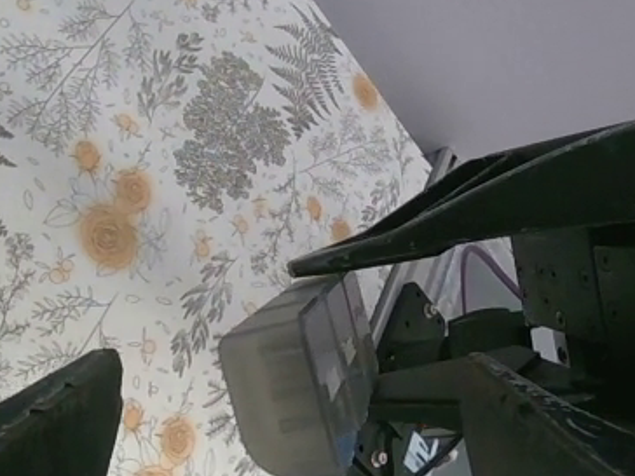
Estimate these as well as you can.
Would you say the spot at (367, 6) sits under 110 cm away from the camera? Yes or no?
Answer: yes
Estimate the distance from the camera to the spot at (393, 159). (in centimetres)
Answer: 73.2 cm
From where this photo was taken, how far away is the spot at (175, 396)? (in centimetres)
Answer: 45.1 cm
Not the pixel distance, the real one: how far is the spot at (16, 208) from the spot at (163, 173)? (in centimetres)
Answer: 11.8 cm
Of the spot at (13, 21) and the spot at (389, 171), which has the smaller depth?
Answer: the spot at (13, 21)
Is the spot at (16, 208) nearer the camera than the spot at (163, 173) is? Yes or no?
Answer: yes
